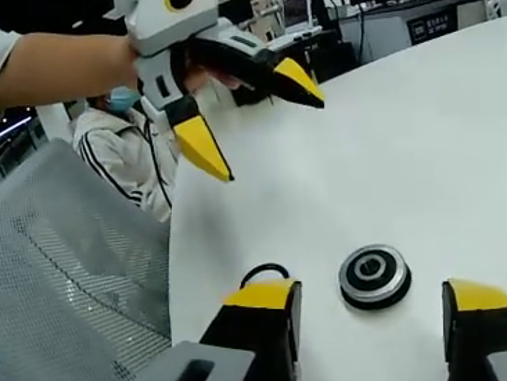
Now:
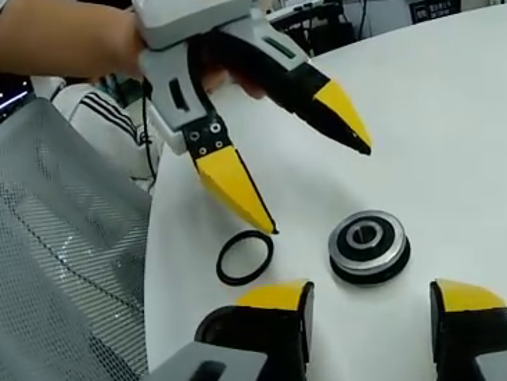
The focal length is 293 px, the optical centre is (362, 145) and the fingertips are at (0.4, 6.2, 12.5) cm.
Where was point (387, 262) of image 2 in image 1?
[390, 290]
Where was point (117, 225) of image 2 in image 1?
[139, 257]
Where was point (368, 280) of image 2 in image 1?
[374, 306]
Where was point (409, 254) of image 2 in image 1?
[410, 281]
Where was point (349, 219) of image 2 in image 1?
[356, 253]
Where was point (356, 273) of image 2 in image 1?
[364, 300]
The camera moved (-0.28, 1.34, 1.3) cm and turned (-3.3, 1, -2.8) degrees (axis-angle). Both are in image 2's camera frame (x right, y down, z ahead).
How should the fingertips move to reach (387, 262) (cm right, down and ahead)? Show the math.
Same point in image 1: (390, 290)
Lens distortion: too large to triangulate
Estimated depth ~ 13.5 cm
Right of the camera ~ 1.2 cm
Down from the camera ~ 5.7 cm
Offset = (right, down, depth) - fingertips = (1.2, 5.7, 13.5) - (0.4, 6.2, 12.5) = (0.8, -0.5, 1.0) cm
Between the fingers? maybe
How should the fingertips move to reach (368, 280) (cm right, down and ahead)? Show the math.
Same point in image 1: (374, 306)
Lens distortion: too large to triangulate
Estimated depth ~ 13.7 cm
Right of the camera ~ 0.3 cm
Down from the camera ~ 6.8 cm
Offset = (right, down, depth) - fingertips = (0.3, 6.8, 13.7) - (0.4, 6.2, 12.5) = (-0.1, 0.6, 1.2) cm
Between the fingers? maybe
